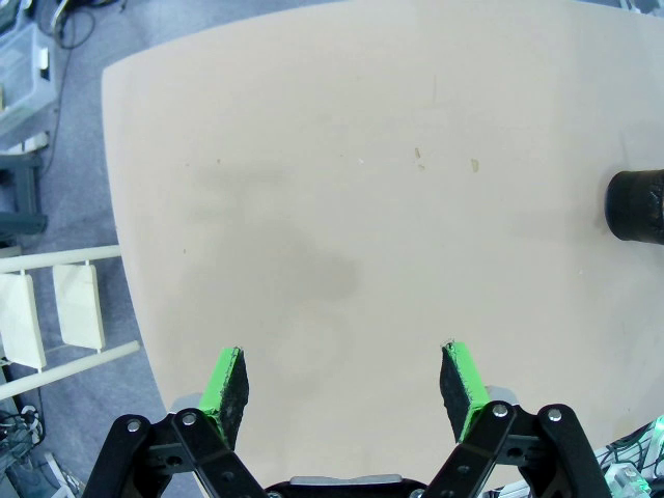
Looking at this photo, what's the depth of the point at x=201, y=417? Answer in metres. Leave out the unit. 0.101
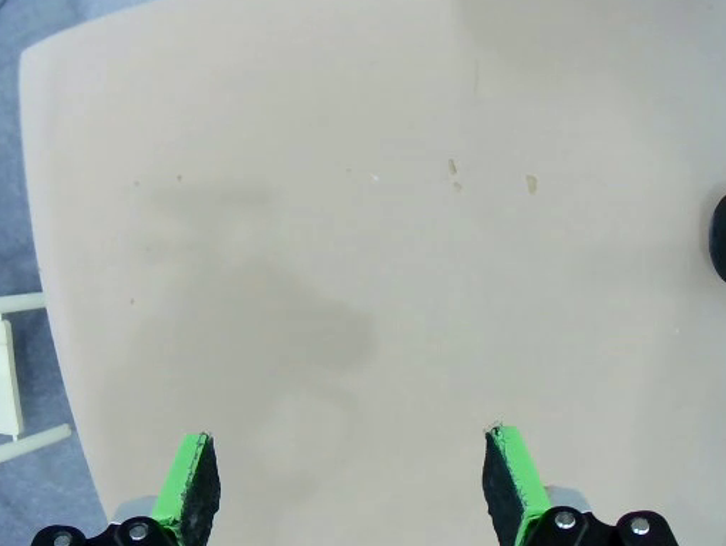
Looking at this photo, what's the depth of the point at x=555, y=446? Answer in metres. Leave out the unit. 0.367
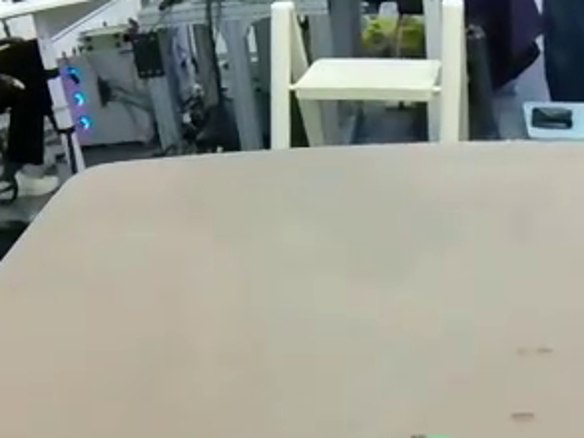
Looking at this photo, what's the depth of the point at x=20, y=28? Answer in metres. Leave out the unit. 2.367
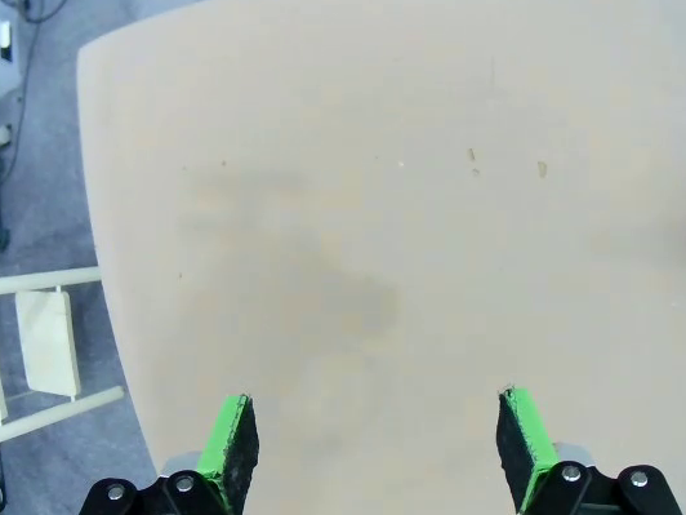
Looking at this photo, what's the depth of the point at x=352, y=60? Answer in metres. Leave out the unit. 0.339
